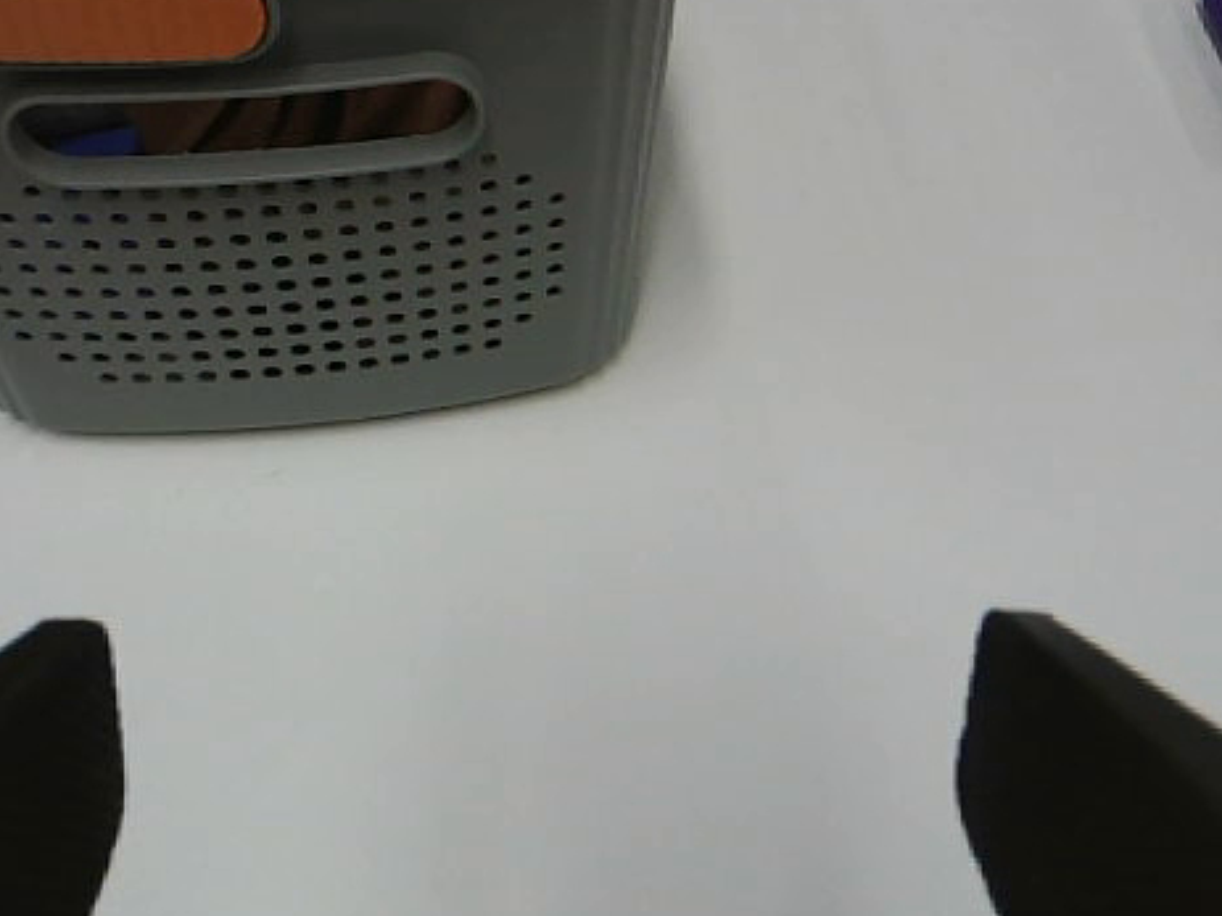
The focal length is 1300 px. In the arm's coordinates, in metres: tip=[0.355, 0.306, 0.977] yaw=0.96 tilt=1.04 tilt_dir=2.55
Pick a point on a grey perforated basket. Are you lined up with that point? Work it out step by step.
Grey perforated basket: at (296, 188)
Where the gripper would land if lowered vertically: below the image
Error right in the image ≈ -0.065 m
Error up in the image ≈ 0.207 m
Image right, in the arm's axes = (cos(yaw), sin(yaw)) = (cos(0.96), sin(0.96)) = (0.574, 0.819)
Image up, in the arm's axes = (-sin(yaw), cos(yaw)) = (-0.819, 0.574)
Move = error right * image right + error up * image up = -0.065 * (0.574, 0.819) + 0.207 * (-0.819, 0.574) = (-0.207, 0.066) m
Target = tip + move = (0.355, 0.306) + (-0.207, 0.066) = (0.148, 0.372) m
Length of the move = sqrt((-0.207)^2 + 0.066^2) = 0.217 m
Lined up (within 0.02 m)? 0.217 >= 0.02, so no
